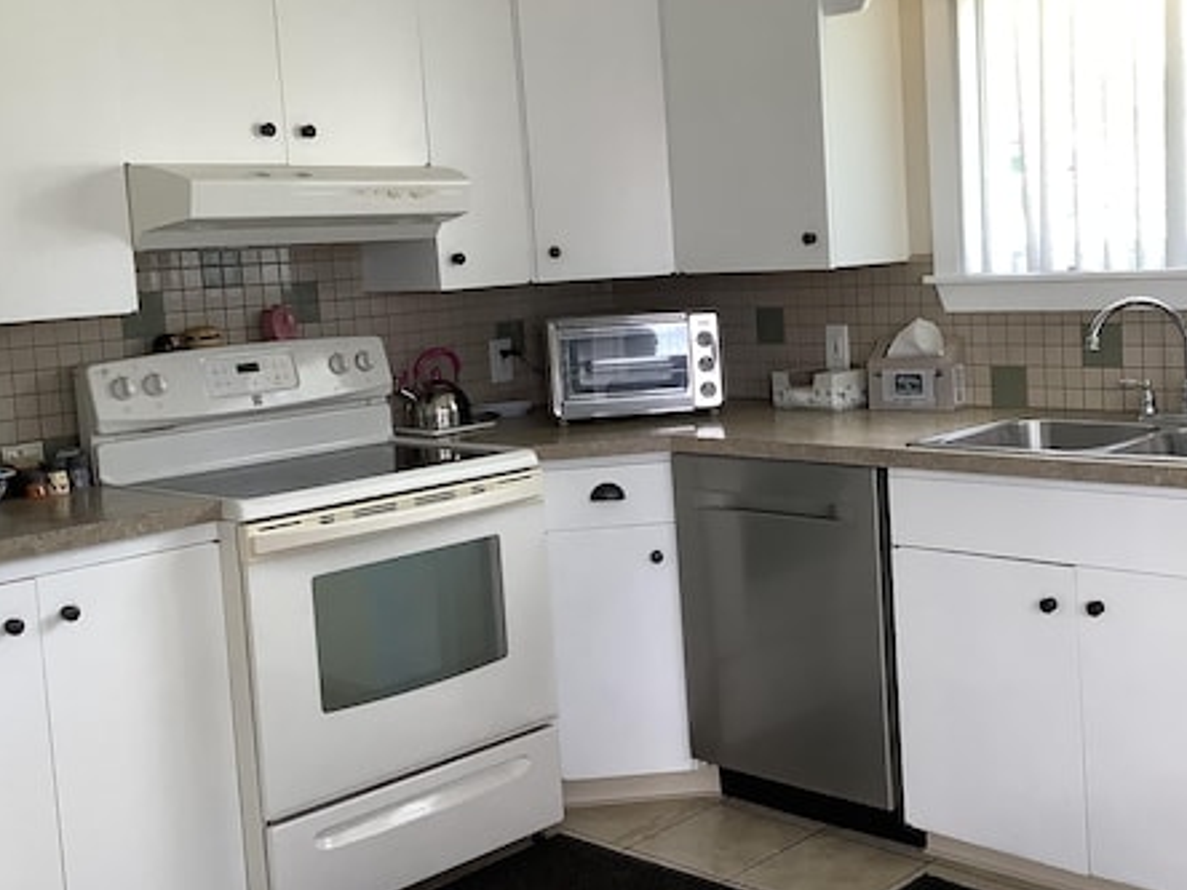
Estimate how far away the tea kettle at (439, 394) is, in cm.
409.8
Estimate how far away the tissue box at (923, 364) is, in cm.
386.7
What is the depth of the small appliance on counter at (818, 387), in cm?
397.9
